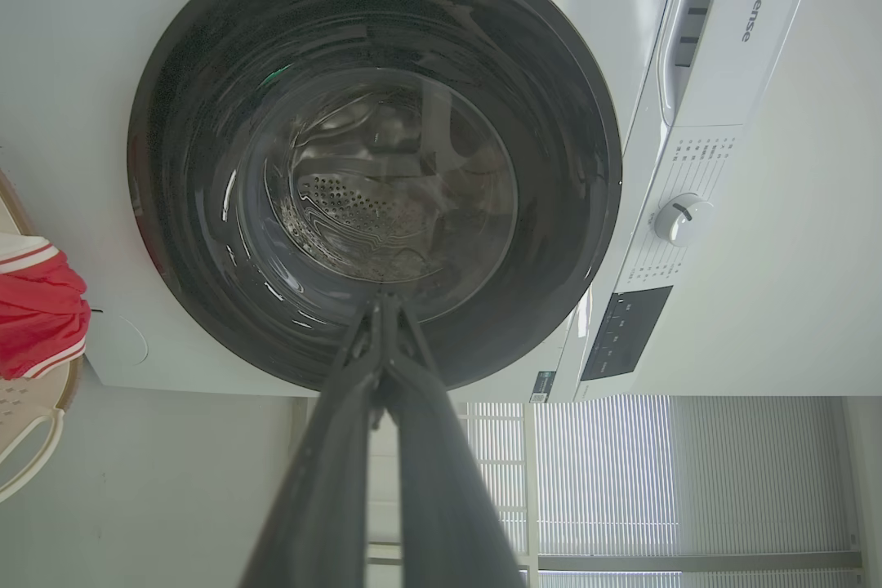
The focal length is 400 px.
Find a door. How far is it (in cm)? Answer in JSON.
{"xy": [198, 269], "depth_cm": 46.1}
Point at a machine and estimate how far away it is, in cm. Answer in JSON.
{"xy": [35, 99], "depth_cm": 40.1}
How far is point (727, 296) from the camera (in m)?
0.519
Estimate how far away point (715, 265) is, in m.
0.493
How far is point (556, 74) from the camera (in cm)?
33.6
